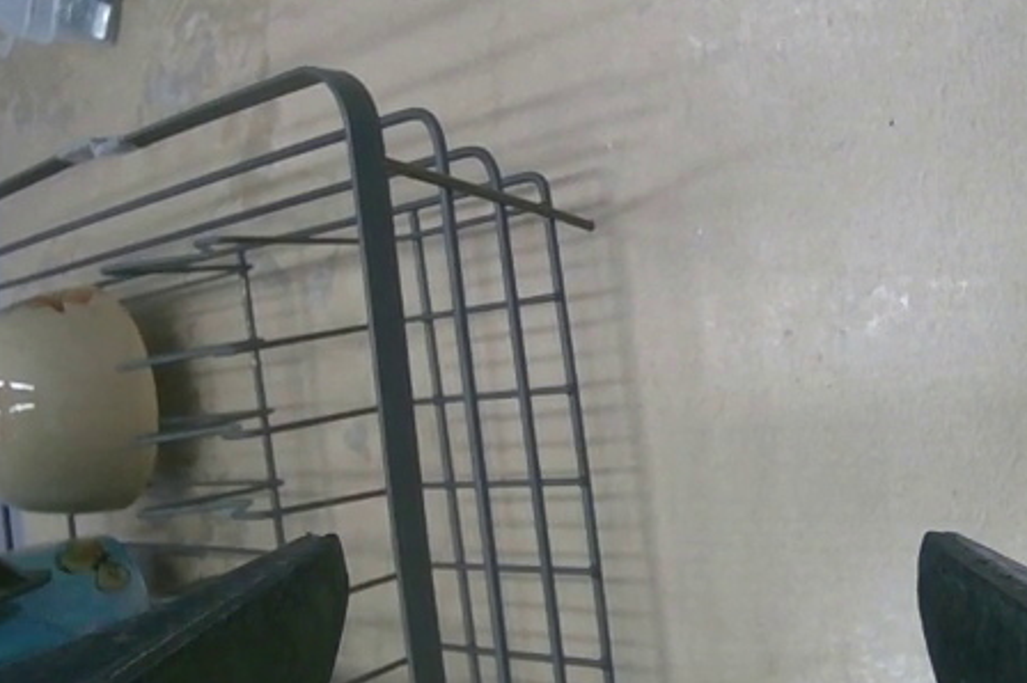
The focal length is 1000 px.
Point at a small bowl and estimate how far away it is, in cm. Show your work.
Pixel: (44, 402)
Opposite edges: (45, 296), (45, 512)
Apparent span = 512 - 296 = 216 px
True span ~ 10.0 cm
Distance from the camera = focal length * true span / apparent span = 1000 * 10.0 / 216 = 46.3 cm
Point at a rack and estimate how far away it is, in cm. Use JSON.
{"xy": [287, 381], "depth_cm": 45.1}
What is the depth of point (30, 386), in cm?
44.3
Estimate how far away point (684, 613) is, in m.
0.331
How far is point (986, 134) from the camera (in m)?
0.265
